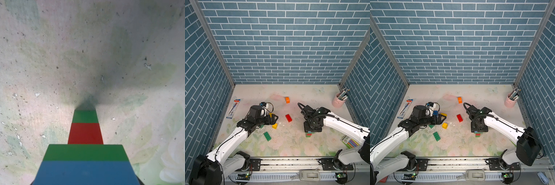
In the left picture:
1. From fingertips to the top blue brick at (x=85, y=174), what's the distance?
roughly 3.0 cm
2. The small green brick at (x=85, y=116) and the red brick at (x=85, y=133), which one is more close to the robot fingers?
the red brick
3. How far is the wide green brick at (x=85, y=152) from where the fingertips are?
roughly 2.5 cm
